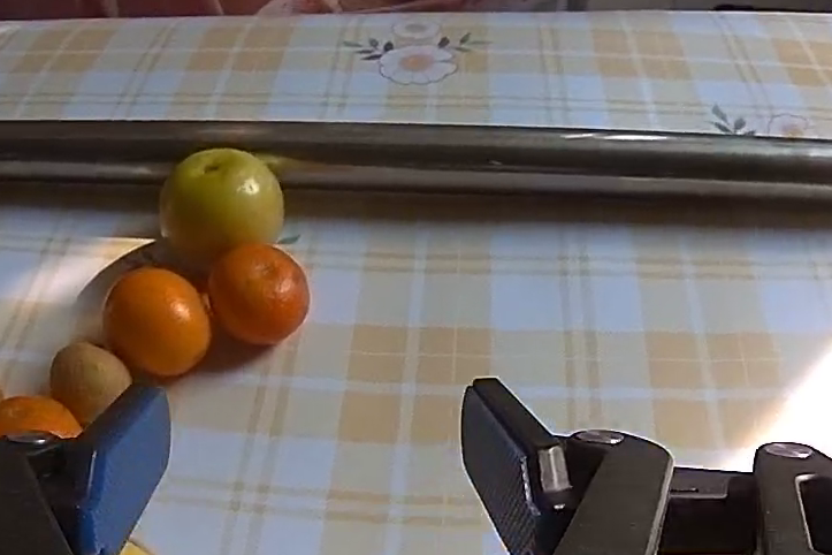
How wide do my fingers need to spread to hold the small orange located at (253, 286), in cm? Approximately 3.4 cm.
Give me the depth of the small orange located at (253, 286). Measure in cm. Approximately 29.0 cm.
